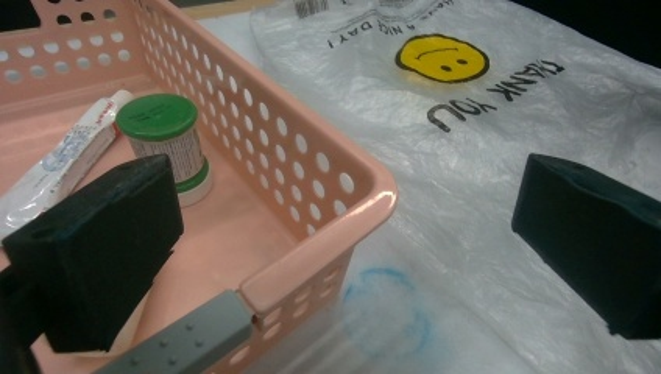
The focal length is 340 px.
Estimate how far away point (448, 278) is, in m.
0.190
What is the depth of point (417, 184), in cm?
24.0
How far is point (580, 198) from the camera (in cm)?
6.4
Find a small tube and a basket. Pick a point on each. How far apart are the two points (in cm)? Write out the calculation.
Small tube: at (52, 178), depth ≈ 19.0 cm
Basket: at (301, 198), depth ≈ 16.9 cm
Offset across the image ≈ 14.4 cm
Depth offset = 19.0 - 16.9 = 2.1 cm
Straight-line distance = √(offset across the image² + depth offset²) = √(14.4² + 2.1²) = 14.6 cm
